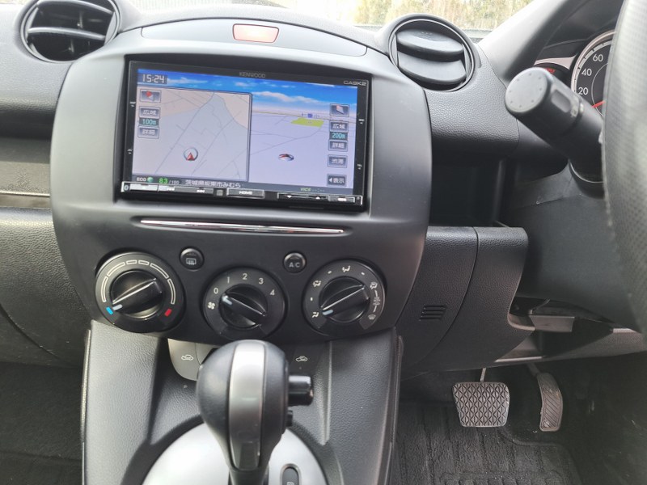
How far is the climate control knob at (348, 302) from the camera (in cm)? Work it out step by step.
Endpoints: (303, 298), (385, 298)
True span ≈ 5.8 cm
Span in the image = 385 − 303 = 82 px
Focal length ≈ 450 px
Distance from the camera = focal length × true span ÷ span in the image = 450 × 5.8 ÷ 82 = 31.8 cm
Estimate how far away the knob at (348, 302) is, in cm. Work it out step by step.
Endpoints: (303, 298), (385, 298)
True span ≈ 5.8 cm
Span in the image = 385 − 303 = 82 px
Distance from the camera = focal length × true span ÷ span in the image = 450 × 5.8 ÷ 82 = 31.8 cm
